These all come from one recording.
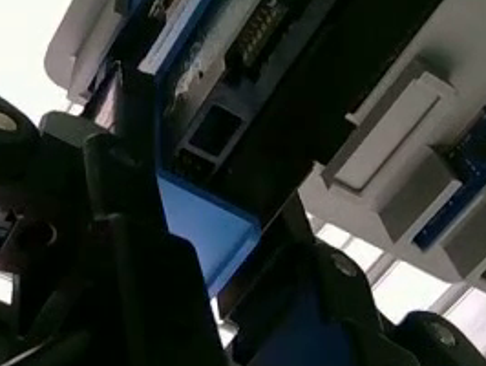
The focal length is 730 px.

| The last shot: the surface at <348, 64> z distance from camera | 4.8 in |
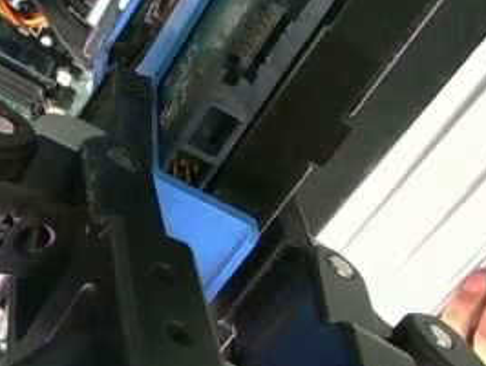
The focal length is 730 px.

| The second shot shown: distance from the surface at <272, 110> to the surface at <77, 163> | 1.5 in |
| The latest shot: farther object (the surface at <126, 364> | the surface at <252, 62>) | the surface at <252, 62> |
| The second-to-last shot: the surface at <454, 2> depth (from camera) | 10.5 in |
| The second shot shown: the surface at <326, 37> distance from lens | 4.9 in |
